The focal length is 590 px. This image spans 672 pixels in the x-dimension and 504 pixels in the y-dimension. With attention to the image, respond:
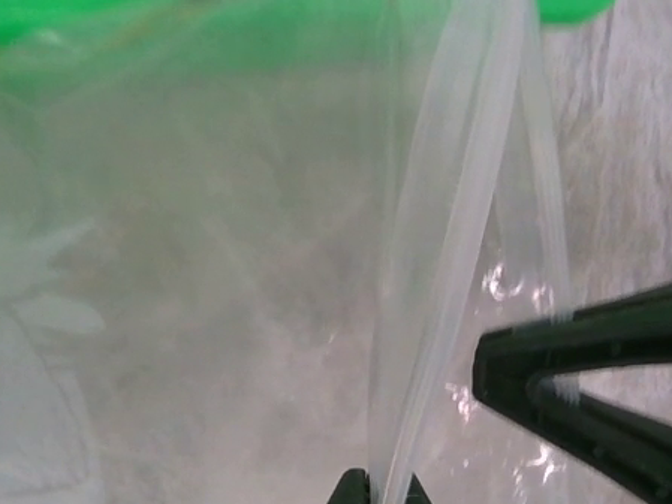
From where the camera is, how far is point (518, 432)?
27.3 cm

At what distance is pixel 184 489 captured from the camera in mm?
204

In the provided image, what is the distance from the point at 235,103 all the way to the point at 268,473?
14.9 cm

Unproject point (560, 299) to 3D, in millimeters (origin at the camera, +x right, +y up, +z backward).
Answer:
(119, -25, -304)

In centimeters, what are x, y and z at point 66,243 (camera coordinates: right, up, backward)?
(-9.3, 0.3, -20.8)

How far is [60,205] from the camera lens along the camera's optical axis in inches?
8.28

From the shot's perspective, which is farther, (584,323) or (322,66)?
(322,66)

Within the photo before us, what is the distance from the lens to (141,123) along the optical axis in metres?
0.230

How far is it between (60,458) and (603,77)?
0.362 meters

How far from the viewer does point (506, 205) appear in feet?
0.991

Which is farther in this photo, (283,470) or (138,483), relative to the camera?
(283,470)

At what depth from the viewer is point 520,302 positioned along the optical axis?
290 mm

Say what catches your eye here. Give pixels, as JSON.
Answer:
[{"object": "zipper", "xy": [472, 204]}]

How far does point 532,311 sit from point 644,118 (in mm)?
178

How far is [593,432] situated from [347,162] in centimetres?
17.1

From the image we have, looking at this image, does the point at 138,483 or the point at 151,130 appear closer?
the point at 138,483

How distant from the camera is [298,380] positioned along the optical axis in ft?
0.762

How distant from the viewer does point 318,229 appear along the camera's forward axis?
25.2cm
